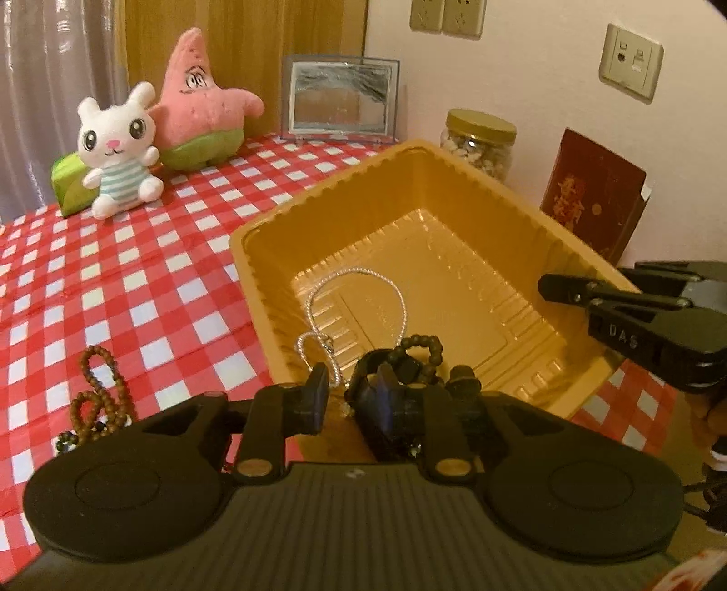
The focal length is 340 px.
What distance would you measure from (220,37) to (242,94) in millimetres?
135

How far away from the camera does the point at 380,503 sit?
50 millimetres

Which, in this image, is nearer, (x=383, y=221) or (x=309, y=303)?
(x=309, y=303)

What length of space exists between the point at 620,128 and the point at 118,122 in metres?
0.674

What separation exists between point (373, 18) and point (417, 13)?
5.46 inches

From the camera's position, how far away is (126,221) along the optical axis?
15.26 inches

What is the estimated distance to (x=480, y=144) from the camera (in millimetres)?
364

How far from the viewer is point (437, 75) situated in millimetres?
525

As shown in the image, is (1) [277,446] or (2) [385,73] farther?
(2) [385,73]

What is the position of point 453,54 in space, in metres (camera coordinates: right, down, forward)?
(0.174, -0.412, 0.477)

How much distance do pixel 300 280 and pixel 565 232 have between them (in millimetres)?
230

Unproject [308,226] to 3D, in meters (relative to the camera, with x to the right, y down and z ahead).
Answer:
(-0.042, -0.056, 0.305)

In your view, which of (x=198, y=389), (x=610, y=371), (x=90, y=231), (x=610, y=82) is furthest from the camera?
(x=90, y=231)

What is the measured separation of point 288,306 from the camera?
0.891ft

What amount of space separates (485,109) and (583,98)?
0.594ft

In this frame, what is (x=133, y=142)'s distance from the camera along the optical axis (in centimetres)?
35.7

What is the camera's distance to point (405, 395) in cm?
9.9

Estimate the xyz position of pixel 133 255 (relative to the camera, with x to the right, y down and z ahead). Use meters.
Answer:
(-0.261, -0.038, 0.337)

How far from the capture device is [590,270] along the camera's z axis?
0.575ft

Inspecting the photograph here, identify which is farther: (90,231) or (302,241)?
(90,231)

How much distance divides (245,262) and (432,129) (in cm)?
50.3

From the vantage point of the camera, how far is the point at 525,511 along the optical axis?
0.141 ft

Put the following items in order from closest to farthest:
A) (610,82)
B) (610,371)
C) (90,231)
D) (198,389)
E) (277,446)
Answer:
(277,446) → (610,371) → (198,389) → (610,82) → (90,231)
